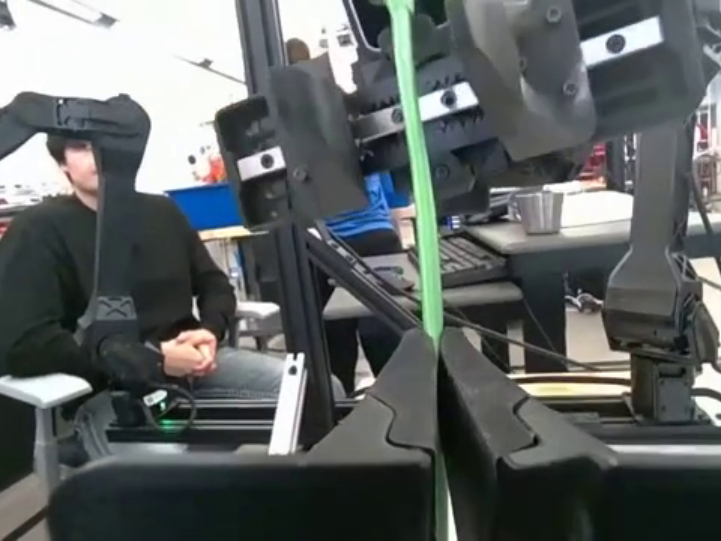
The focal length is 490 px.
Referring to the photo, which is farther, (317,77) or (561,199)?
(561,199)

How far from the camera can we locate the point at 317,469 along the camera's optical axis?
0.035m

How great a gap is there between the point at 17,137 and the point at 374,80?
51.4 cm

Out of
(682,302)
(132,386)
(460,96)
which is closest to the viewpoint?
(460,96)

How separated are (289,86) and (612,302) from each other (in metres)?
0.385

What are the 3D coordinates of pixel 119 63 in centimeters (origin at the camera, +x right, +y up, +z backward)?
(-148.8, 127.9, -307.7)

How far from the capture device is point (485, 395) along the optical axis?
73 millimetres

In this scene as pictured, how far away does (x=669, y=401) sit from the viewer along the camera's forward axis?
43.9 centimetres

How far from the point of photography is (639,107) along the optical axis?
6.75 inches

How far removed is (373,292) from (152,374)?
1.005 feet

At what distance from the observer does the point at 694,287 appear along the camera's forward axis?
425 millimetres

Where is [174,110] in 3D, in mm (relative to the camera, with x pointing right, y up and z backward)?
(-1258, 1090, -3374)

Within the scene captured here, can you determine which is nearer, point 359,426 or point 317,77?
point 359,426

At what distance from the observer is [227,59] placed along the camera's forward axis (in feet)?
12.121

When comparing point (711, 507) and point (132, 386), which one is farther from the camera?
point (132, 386)

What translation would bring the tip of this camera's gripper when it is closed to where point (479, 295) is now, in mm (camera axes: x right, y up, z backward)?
(190, -24, -720)

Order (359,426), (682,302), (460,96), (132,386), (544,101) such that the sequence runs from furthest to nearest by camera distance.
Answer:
1. (132,386)
2. (682,302)
3. (460,96)
4. (544,101)
5. (359,426)

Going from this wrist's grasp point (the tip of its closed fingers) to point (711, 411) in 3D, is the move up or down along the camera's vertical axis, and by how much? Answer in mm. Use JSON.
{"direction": "down", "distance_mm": 116}

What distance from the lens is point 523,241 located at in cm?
82.7

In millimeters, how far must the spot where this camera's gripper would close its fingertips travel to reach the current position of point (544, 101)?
101

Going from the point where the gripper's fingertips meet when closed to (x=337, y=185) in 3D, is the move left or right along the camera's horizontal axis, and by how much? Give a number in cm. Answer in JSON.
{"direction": "left", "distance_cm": 2.6}

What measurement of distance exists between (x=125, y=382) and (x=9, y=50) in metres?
2.857

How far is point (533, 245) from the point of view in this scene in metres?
0.801

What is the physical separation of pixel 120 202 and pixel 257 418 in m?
0.309

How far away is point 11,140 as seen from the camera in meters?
0.546

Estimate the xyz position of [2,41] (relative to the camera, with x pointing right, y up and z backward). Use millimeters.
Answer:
(-1844, 1182, -2596)

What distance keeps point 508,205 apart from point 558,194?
28.2 centimetres
